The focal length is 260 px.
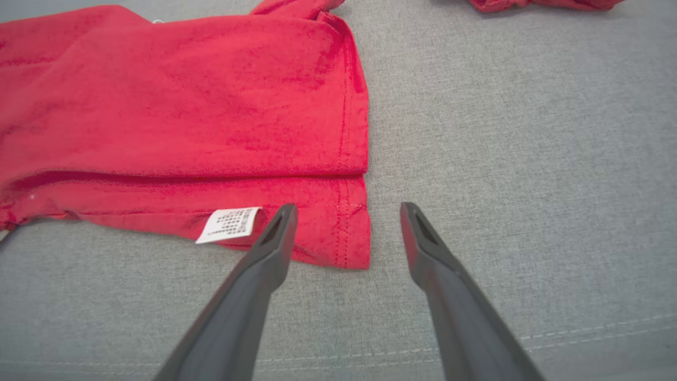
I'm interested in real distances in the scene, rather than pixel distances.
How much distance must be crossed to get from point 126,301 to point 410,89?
0.782 feet

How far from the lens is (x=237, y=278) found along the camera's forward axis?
2.80 inches

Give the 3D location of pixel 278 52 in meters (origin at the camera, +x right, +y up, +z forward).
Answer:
(-0.041, 0.096, 0.182)

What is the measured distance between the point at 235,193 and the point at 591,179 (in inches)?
8.42

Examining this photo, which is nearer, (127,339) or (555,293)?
(555,293)

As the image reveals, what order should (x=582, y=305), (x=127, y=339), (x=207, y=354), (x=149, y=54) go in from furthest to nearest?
(x=149, y=54) > (x=127, y=339) > (x=582, y=305) > (x=207, y=354)

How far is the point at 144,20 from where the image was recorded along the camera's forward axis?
22.0cm

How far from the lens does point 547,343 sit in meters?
0.128

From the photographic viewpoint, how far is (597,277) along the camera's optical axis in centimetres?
13.4

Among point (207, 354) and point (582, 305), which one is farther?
point (582, 305)

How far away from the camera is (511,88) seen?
0.179 meters

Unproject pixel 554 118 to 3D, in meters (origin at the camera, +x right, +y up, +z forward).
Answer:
(0.142, 0.047, 0.167)

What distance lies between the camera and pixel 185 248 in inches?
6.51

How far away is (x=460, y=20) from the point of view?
0.214 meters

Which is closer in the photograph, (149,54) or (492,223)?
(492,223)

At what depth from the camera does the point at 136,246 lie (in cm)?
17.1

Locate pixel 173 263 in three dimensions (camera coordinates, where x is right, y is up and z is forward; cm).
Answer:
(-10.4, -4.7, 16.4)

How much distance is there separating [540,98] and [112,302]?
0.314m

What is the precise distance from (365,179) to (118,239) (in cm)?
17.2

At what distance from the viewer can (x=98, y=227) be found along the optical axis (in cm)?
17.9

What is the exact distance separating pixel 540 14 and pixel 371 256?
24.4 centimetres

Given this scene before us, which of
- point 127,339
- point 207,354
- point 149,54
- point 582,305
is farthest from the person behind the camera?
point 149,54

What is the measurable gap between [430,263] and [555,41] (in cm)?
22.7
